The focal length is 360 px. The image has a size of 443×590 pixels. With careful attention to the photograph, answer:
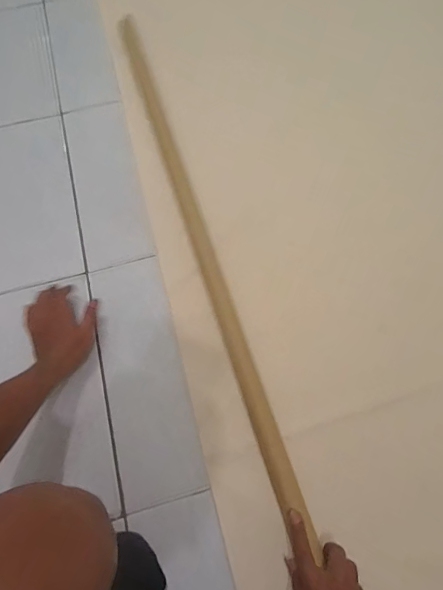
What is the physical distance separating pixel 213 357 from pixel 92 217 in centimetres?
36.9

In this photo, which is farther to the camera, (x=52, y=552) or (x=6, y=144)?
(x=6, y=144)

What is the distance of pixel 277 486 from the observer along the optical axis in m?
0.504

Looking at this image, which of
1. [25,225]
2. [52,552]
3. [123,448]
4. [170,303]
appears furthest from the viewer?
[25,225]

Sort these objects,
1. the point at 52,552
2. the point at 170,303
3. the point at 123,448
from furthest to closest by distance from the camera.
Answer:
the point at 170,303
the point at 123,448
the point at 52,552

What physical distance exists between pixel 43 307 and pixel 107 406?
18.7cm

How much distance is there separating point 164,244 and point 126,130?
0.912ft

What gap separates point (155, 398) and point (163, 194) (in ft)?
1.220

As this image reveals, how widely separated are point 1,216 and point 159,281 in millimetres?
360

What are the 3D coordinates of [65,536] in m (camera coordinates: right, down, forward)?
(-0.095, 0.146, 0.221)

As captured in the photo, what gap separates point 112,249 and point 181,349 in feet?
0.800

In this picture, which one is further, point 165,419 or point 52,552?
point 165,419

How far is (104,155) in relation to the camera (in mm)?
749

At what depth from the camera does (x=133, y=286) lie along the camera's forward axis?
645 mm

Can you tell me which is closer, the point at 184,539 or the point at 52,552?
the point at 52,552

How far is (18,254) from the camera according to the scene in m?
0.726

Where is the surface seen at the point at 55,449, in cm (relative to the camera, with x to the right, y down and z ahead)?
(-25.3, 23.5, 55.4)

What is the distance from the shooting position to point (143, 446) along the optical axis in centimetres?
55.6

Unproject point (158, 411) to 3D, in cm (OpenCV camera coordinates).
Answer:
(-9.8, 18.2, 57.0)

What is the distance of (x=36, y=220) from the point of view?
2.398 feet

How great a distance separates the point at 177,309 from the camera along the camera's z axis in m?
0.610

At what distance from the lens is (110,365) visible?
23.59 inches

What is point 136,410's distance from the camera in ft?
1.883
